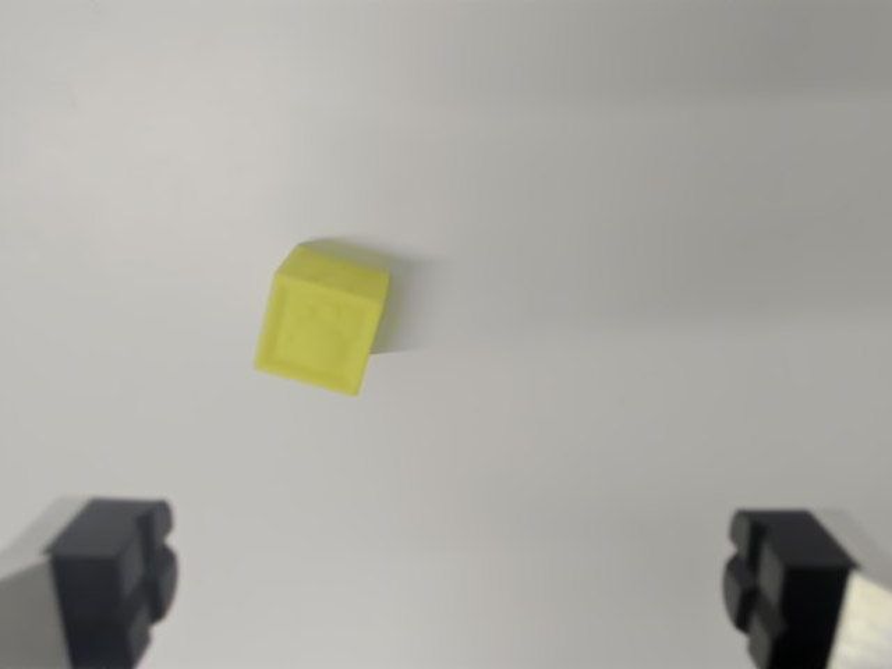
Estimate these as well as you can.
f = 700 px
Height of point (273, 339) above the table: 57 mm
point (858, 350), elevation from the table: 0 mm
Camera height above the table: 389 mm
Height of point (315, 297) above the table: 55 mm
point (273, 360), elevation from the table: 58 mm
